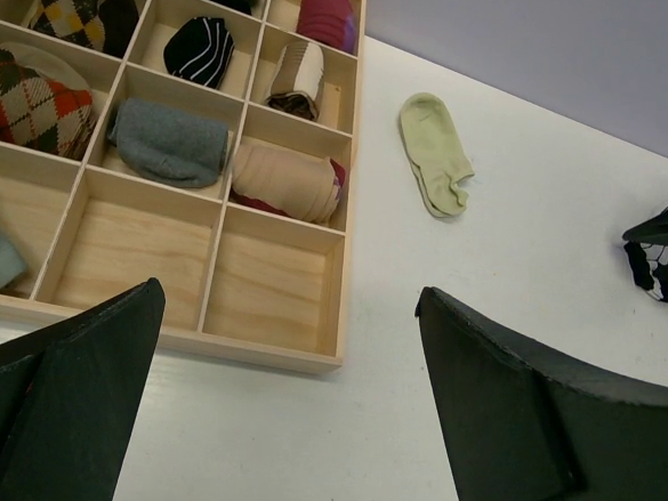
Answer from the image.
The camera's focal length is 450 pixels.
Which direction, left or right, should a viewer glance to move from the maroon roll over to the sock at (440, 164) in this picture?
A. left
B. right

B

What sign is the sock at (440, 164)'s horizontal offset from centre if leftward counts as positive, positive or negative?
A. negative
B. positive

A

